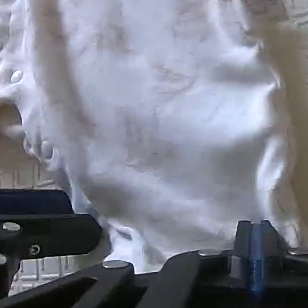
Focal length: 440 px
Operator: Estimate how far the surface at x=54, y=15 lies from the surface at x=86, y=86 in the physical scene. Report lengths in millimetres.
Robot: 57
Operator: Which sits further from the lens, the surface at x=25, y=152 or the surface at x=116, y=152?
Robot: surface at x=25, y=152
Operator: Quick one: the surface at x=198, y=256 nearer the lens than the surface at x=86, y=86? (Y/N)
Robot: Y.
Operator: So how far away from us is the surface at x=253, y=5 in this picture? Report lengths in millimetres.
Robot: 186
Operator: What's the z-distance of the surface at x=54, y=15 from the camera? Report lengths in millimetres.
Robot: 247
